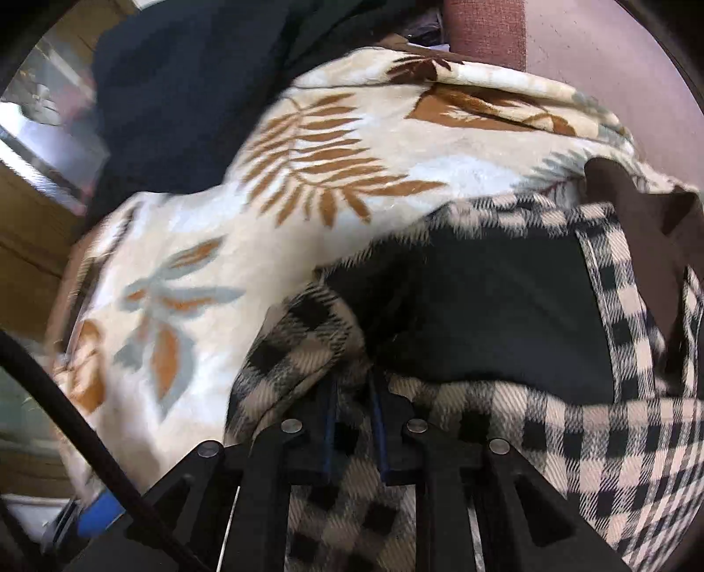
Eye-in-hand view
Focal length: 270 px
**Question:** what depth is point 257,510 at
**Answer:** 1.7 inches

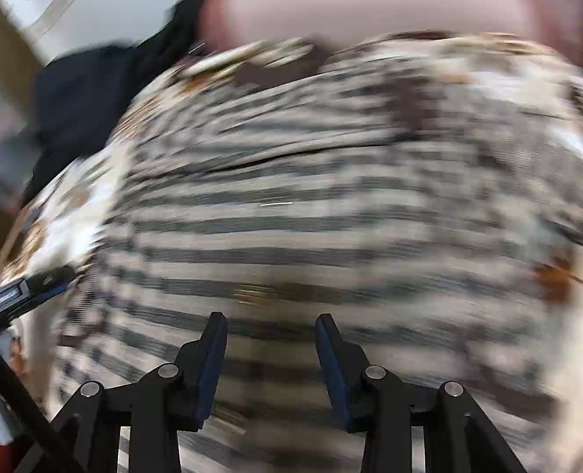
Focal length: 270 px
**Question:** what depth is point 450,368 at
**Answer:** 5.1 inches

